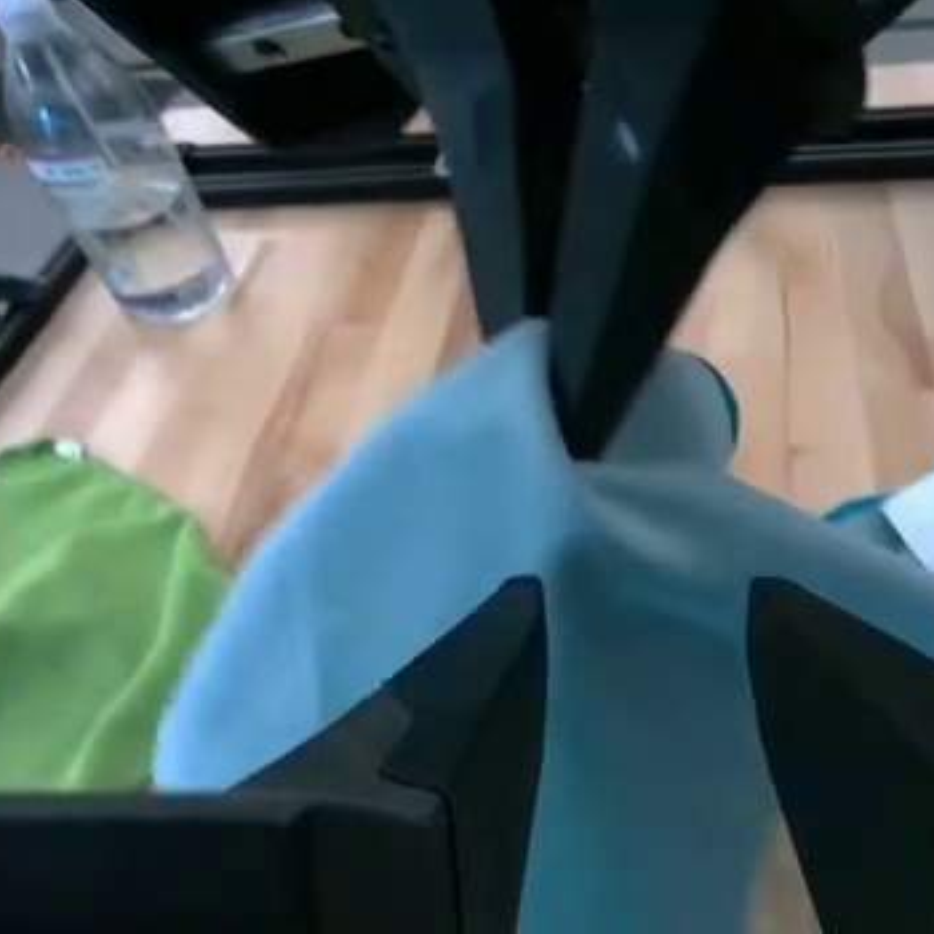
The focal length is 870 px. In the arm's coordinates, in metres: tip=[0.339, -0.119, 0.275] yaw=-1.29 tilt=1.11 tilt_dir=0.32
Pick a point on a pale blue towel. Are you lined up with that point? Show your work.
Pale blue towel: at (484, 521)
Where the gripper would land if it went straight down: below the image
Offset right in the image ≈ -0.022 m
Offset up in the image ≈ 0.015 m
Image right, in the arm's axes = (cos(yaw), sin(yaw)) = (cos(-1.29), sin(-1.29)) = (0.277, -0.961)
Image up, in the arm's axes = (-sin(yaw), cos(yaw)) = (0.961, 0.277)
Move = offset right · image right + offset up · image up = -0.022 · (0.277, -0.961) + 0.015 · (0.961, 0.277) = (0.008, 0.025) m
Goal = tip + move = (0.339, -0.119) + (0.008, 0.025) = (0.347, -0.094) m
Length of the move = √(0.008² + 0.025²) = 0.026 m
Lined up (within 0.02 m)? 0.026 ≥ 0.02, so no
